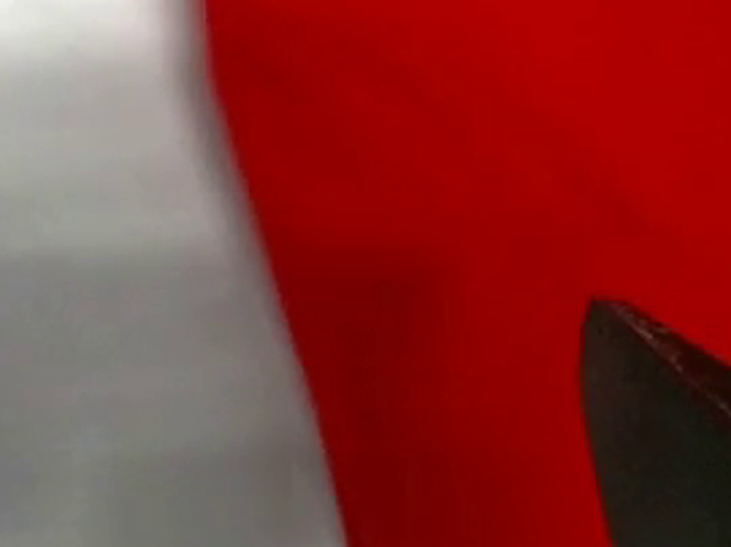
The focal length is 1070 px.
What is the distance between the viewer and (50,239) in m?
0.21

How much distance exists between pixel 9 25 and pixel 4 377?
2.78 inches

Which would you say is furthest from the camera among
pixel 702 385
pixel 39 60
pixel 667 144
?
pixel 667 144

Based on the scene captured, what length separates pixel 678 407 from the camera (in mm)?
111

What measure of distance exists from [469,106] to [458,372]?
5.5 centimetres

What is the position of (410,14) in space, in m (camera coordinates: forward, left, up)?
(0.203, -0.009, 0.050)

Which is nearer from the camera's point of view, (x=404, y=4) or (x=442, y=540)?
(x=404, y=4)

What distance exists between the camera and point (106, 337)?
217 mm

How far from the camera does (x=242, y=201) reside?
8.54 inches

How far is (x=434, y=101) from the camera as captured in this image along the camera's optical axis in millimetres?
209

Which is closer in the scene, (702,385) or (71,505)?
(702,385)

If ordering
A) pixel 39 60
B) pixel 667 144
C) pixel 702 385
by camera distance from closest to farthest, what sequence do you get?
pixel 702 385 → pixel 39 60 → pixel 667 144

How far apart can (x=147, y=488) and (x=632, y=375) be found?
13.2cm

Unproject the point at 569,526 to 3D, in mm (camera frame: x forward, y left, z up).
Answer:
(244, -46, -56)

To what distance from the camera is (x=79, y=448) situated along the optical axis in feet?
0.73

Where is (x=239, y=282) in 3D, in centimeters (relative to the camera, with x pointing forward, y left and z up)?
(22.1, 2.6, -0.2)

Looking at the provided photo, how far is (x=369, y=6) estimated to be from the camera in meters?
0.20

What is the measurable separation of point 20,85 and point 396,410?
10.1 cm

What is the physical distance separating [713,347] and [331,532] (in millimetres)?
94

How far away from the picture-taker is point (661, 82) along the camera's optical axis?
8.66 inches

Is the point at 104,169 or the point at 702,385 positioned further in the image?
the point at 104,169

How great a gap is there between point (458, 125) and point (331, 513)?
0.09 m

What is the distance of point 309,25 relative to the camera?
19.9cm
